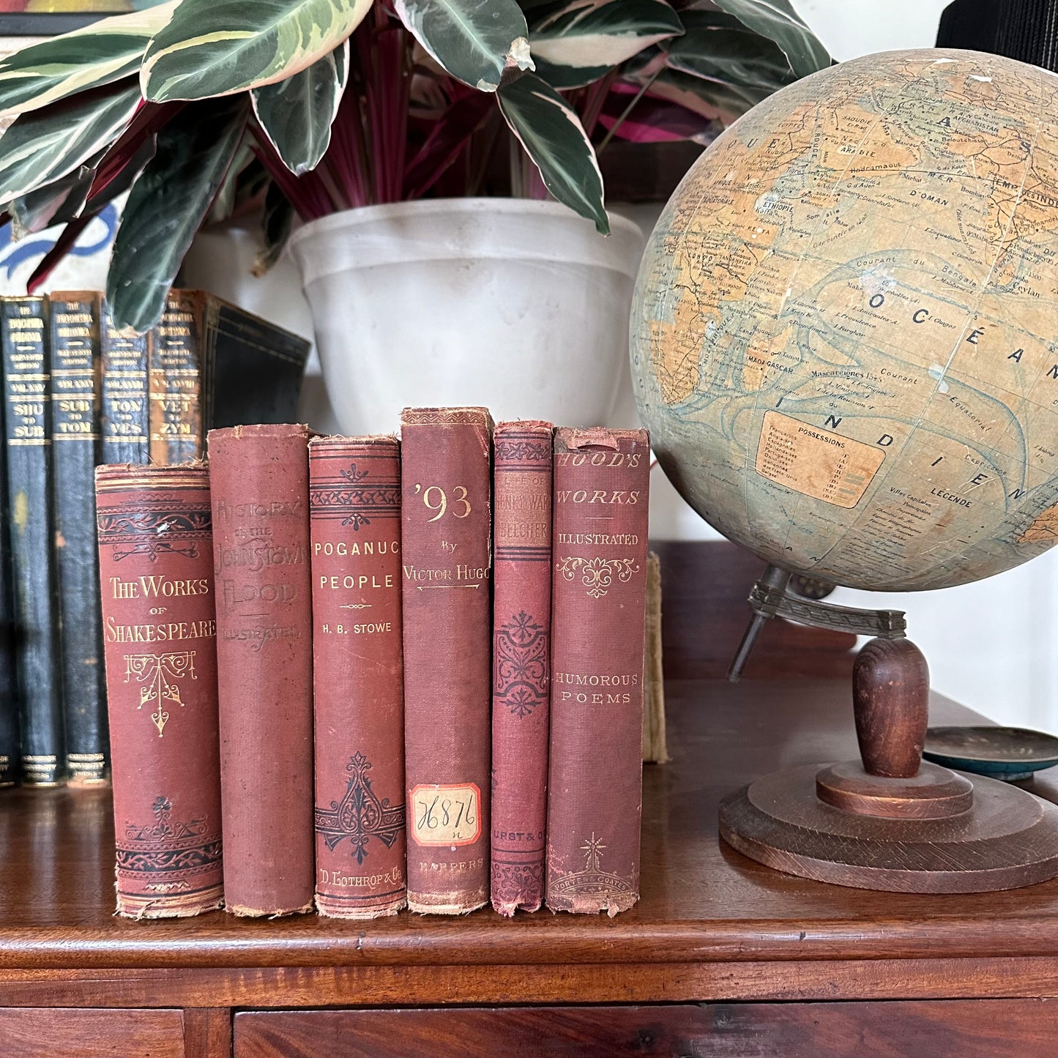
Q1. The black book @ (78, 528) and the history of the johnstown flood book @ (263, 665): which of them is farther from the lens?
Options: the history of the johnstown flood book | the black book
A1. the black book

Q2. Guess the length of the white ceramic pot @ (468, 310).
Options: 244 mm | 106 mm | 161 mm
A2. 161 mm

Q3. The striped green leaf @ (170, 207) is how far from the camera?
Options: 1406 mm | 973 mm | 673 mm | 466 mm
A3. 673 mm

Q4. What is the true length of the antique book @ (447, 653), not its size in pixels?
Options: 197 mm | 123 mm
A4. 197 mm

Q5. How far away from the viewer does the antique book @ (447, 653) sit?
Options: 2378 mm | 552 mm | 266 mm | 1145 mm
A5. 552 mm

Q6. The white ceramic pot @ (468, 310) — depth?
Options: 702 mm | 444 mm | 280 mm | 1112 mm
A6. 702 mm

